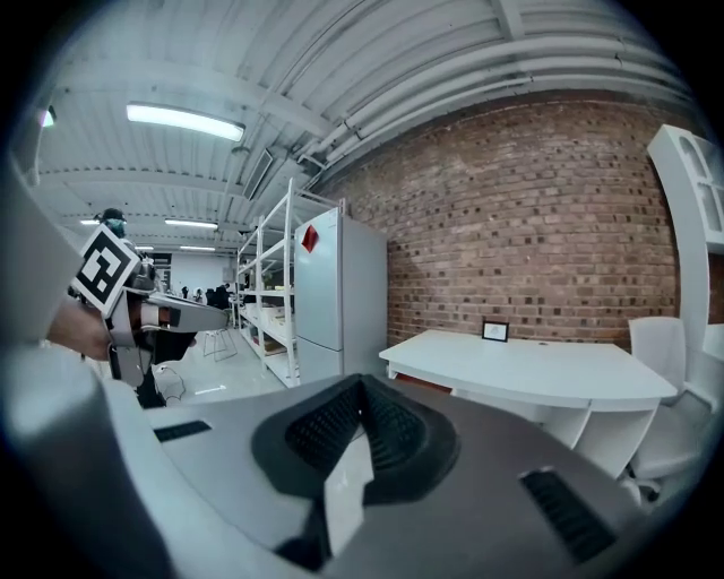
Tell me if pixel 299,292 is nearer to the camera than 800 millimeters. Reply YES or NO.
NO
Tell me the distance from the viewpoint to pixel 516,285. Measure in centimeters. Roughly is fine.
The camera sees pixel 516,285 at a depth of 83 centimeters.
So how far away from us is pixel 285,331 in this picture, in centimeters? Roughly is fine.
In camera coordinates, pixel 285,331 has a depth of 137 centimeters.
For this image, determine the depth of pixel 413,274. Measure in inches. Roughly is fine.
Seen from the camera, pixel 413,274 lies at a depth of 51 inches.
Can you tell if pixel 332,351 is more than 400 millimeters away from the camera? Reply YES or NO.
YES
